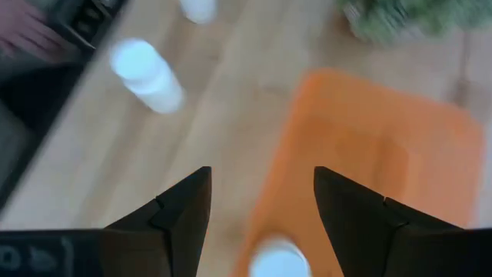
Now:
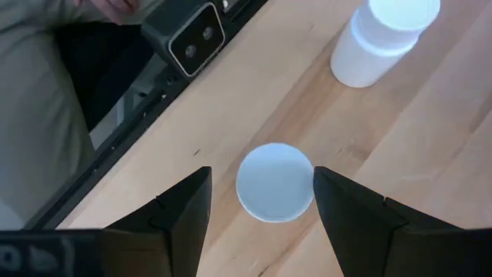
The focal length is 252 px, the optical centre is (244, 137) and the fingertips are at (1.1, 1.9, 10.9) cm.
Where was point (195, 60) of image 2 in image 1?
[92, 35]
